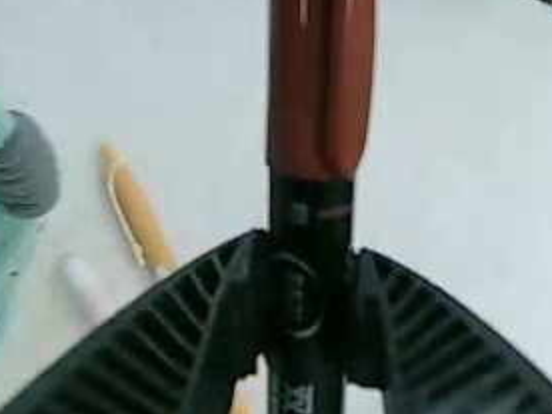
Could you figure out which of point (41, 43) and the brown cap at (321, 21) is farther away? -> point (41, 43)
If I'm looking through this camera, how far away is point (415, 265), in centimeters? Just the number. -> 43.7
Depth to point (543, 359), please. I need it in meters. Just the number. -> 0.432
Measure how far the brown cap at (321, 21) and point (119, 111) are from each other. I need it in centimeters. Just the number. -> 32.9
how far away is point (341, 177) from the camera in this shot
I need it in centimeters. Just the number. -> 12.5
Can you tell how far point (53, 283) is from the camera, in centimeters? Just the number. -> 39.3
